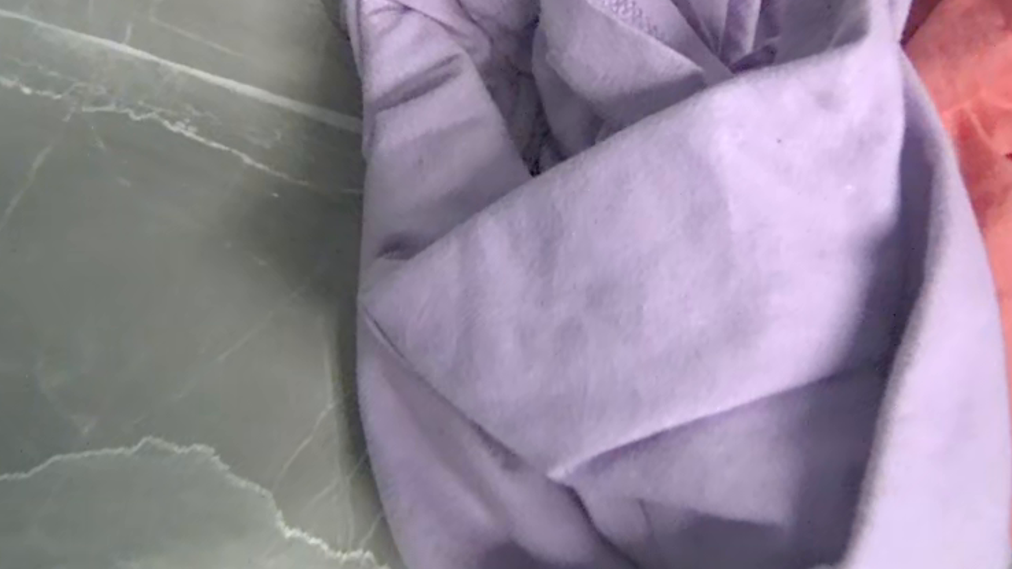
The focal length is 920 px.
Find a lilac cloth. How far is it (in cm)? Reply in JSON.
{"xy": [680, 350], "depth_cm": 19.0}
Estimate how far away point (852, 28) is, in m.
0.211
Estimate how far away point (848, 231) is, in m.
0.194
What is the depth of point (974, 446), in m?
0.188
